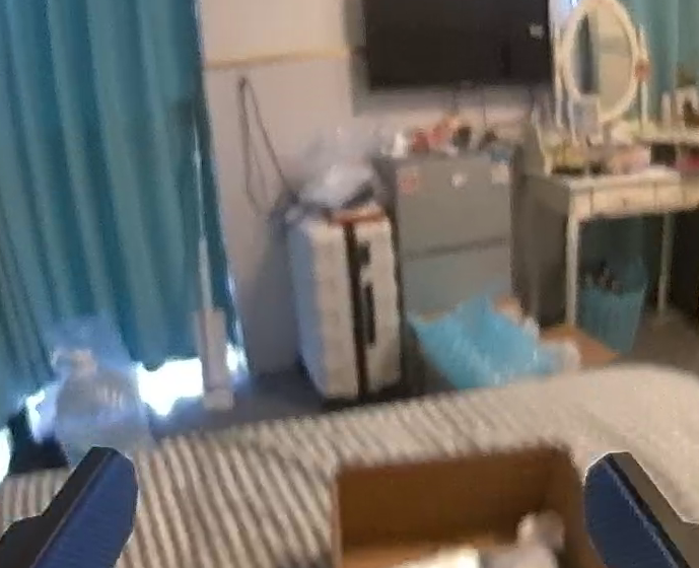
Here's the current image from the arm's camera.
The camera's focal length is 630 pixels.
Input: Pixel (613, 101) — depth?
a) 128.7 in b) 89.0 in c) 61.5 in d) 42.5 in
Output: b)
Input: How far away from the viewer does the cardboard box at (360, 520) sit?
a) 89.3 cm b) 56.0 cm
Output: b)
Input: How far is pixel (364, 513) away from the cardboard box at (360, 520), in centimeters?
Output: 1.0 cm
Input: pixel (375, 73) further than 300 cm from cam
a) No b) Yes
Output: a)
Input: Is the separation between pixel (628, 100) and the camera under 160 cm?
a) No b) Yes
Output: a)
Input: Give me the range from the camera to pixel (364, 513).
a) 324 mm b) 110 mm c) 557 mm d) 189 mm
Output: c)
